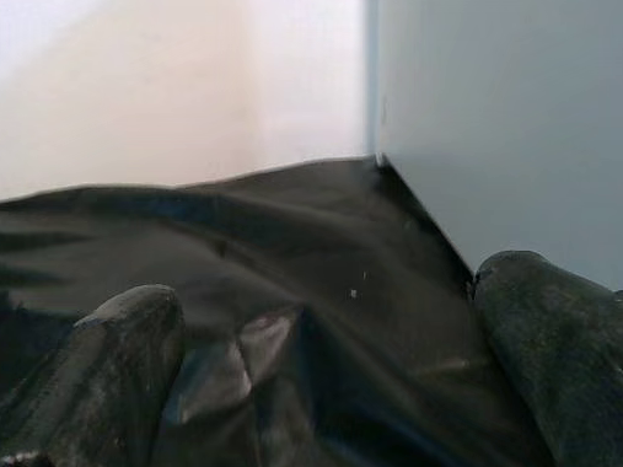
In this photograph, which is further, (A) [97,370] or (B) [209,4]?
(B) [209,4]

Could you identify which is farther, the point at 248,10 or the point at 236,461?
the point at 248,10

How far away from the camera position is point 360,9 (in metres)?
0.577

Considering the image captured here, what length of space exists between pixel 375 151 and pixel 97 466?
1.944ft

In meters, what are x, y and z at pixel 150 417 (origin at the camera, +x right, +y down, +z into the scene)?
(-0.026, 0.030, 0.079)

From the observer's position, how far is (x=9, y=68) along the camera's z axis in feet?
1.724

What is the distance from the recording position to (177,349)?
9.6cm

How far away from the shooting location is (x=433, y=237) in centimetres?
41.4

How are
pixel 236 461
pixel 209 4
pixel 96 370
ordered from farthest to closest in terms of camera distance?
pixel 209 4, pixel 236 461, pixel 96 370

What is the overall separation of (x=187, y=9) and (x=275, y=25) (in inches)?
3.89

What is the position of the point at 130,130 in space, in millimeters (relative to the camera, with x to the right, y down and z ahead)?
(-207, -118, 564)

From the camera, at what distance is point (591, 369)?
72 mm

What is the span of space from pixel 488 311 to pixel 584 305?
23 mm

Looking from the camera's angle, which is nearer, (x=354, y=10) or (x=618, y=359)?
(x=618, y=359)

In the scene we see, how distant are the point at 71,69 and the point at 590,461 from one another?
592mm

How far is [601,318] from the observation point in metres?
0.073

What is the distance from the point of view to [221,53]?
1.851ft

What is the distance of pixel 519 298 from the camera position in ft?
0.293

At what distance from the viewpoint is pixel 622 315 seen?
2.87 inches

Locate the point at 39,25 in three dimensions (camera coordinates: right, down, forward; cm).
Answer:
(-28.9, -22.2, 51.7)

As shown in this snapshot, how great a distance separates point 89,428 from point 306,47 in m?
0.572

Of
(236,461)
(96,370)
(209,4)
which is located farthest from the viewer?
(209,4)

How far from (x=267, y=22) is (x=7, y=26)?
0.276 m
